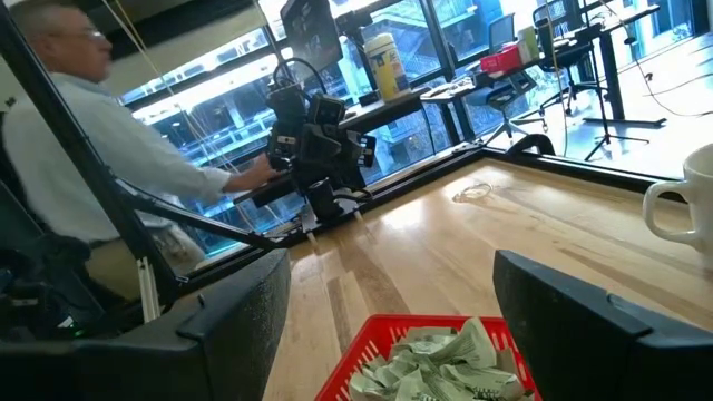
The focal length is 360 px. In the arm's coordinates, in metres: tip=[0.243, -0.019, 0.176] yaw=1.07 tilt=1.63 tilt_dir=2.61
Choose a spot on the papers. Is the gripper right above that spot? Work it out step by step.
Papers: pixel (440, 362)
Spot straight below the gripper: below the image
Gap right in the image ~ -0.009 m
Gap up in the image ~ 0.115 m
Image right, in the arm's axes = (cos(yaw), sin(yaw)) = (cos(1.07), sin(1.07)) = (0.480, 0.877)
Image up, in the arm's axes = (-sin(yaw), cos(yaw)) = (-0.877, 0.480)
Move = gap right * image right + gap up * image up = -0.009 * (0.480, 0.877) + 0.115 * (-0.877, 0.480) = (-0.105, 0.047) m
New position = tip + move = (0.243, -0.019) + (-0.105, 0.047) = (0.138, 0.028) m
Distance to move = sqrt((-0.105)**2 + 0.047**2) = 0.115 m
Lined up (within 0.02 m)? 0.115 >= 0.02, so no
